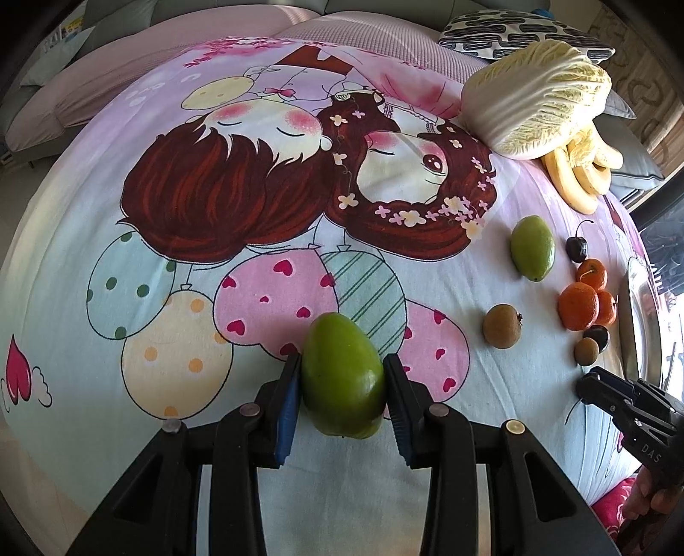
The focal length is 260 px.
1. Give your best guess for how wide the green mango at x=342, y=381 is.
It measures about 3.3 cm.
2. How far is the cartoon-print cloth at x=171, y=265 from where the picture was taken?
Maybe 11.7 cm.
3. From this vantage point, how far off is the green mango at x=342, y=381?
Close to 9.3 cm.
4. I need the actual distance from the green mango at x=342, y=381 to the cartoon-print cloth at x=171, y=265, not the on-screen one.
Roughly 10.4 cm.
